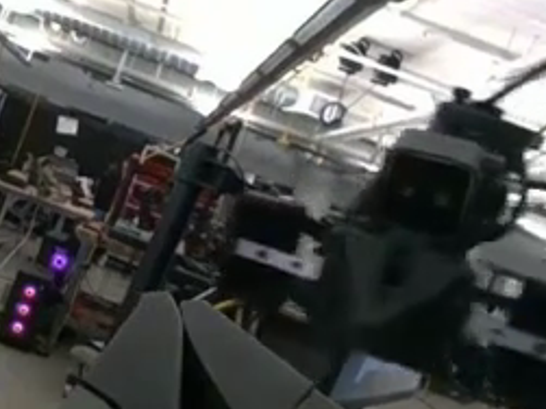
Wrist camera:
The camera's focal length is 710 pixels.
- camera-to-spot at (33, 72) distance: 5.1 m
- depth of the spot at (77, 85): 5.1 m
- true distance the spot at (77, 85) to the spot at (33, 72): 0.3 m
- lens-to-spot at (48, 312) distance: 4.1 m
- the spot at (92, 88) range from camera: 5.1 m
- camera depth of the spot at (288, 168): 5.3 m
